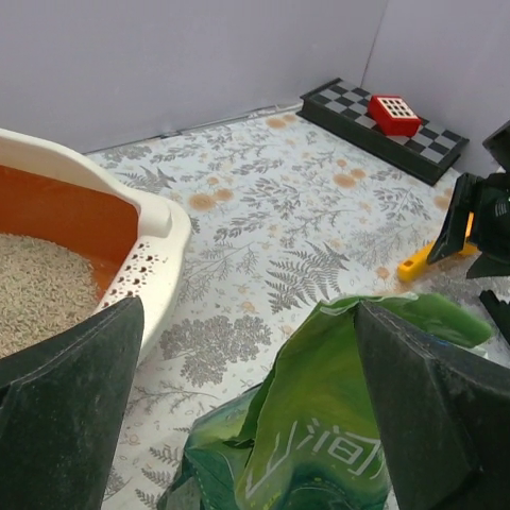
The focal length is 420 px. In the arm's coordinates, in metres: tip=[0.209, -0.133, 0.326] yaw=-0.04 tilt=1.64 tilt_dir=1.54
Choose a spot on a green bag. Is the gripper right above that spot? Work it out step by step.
Green bag: at (295, 443)
Spot straight below the gripper: (217, 436)
Offset right in the image ≈ 0.046 m
Offset up in the image ≈ -0.001 m
Image right, in the arm's axes = (cos(yaw), sin(yaw)) = (cos(-0.04), sin(-0.04)) = (0.999, -0.040)
Image up, in the arm's axes = (-sin(yaw), cos(yaw)) = (0.040, 0.999)
Move = offset right × image right + offset up × image up = 0.046 × (0.999, -0.040) + (-0.001) × (0.040, 0.999) = (0.046, -0.003) m
New position = tip + move = (0.209, -0.133) + (0.046, -0.003) = (0.255, -0.136) m
Length of the move = √(0.046² + (-0.003)²) = 0.046 m
Lined up (within 0.02 m)? 0.046 ≥ 0.02, so no
